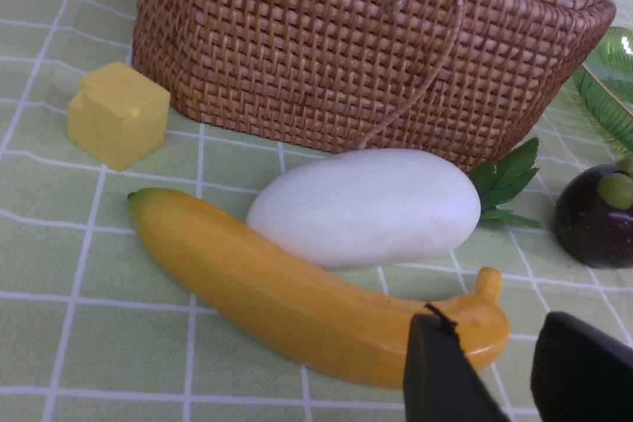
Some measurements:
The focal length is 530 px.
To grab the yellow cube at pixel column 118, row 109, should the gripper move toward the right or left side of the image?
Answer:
left
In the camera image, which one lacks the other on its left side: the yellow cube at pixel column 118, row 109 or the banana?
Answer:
the yellow cube
